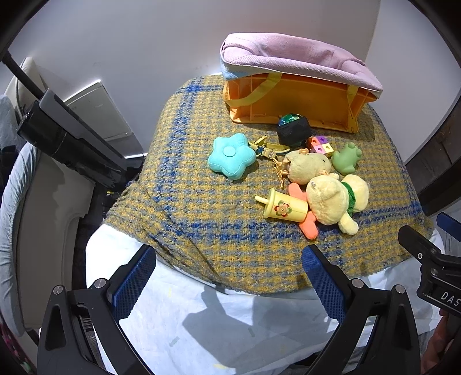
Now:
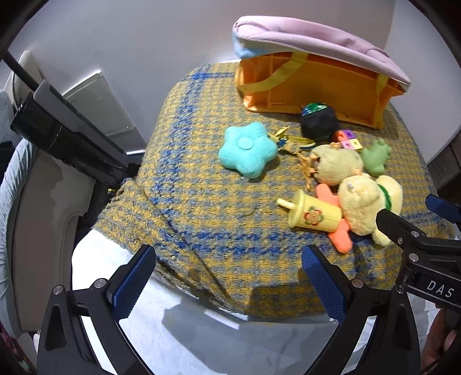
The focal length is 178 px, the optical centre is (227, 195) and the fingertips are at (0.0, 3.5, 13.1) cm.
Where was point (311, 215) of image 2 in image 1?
[280, 208]
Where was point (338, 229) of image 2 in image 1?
[306, 219]
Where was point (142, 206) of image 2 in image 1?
[146, 203]
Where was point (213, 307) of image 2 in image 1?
[204, 281]
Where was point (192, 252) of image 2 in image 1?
[187, 238]
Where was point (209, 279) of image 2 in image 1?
[201, 258]
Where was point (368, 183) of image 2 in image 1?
[328, 181]
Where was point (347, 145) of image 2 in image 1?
[319, 149]
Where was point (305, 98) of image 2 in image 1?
[283, 109]
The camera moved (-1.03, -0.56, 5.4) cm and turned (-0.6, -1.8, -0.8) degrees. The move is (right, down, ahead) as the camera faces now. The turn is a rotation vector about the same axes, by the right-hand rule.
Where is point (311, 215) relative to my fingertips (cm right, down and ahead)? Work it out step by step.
In image 1: (280, 208)
Lens distortion: too large to triangulate
Depth ≈ 16.7 cm
Right of the camera ≈ 8.6 cm
Down from the camera ≈ 2.1 cm
From the fingertips = (right, down, depth) − fingertips = (8.6, 2.1, 16.7) − (0.0, 3.5, 13.1) = (8.6, -1.4, 3.6) cm
Is that point where the fingertips would close? no
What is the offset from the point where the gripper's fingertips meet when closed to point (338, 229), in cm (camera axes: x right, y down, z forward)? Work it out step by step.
In image 1: (306, 219)
Lens distortion: too large to triangulate
Depth ≈ 17.1 cm
Right of the camera ≈ 12.7 cm
Down from the camera ≈ 3.8 cm
From the fingertips = (right, down, depth) − fingertips = (12.7, 3.8, 17.1) − (0.0, 3.5, 13.1) = (12.7, 0.3, 4.0) cm
Is that point where the fingertips would close? no
